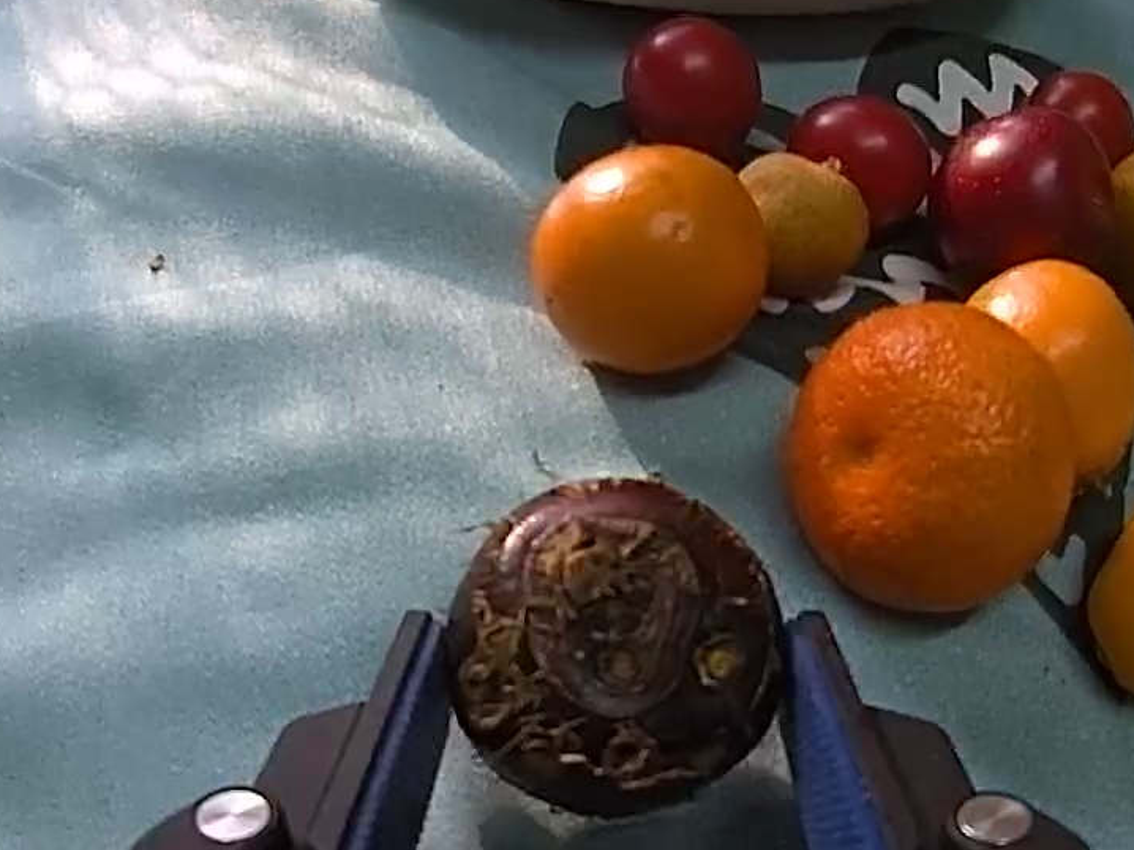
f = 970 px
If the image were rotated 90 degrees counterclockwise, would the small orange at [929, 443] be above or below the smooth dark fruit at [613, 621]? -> Above
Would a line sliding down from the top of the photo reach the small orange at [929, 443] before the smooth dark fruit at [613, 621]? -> Yes
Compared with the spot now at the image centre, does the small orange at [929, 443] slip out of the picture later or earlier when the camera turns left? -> Earlier
